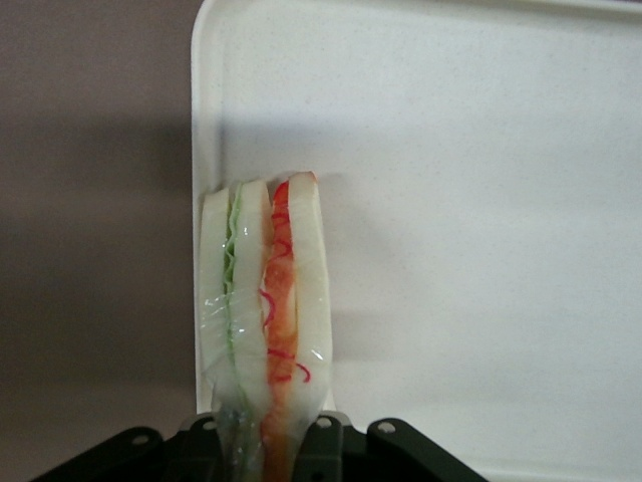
Checking: how far is pixel (35,356) from my camera right now?
Answer:
0.228 meters
Does the camera see pixel (148,177) from a shorter distance than pixel (384,17)?
Answer:
no
I'd like to know which is nearer the camera: pixel (504,375) or pixel (145,91).
Answer:
pixel (145,91)
